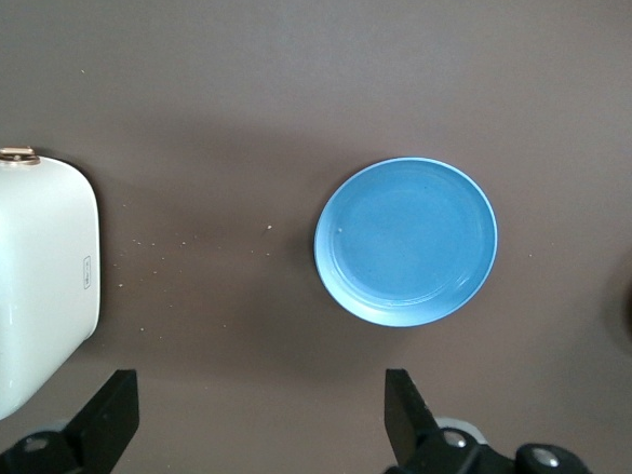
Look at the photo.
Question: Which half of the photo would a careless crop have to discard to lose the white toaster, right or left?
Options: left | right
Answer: left

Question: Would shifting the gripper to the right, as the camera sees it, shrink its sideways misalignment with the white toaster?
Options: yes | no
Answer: no

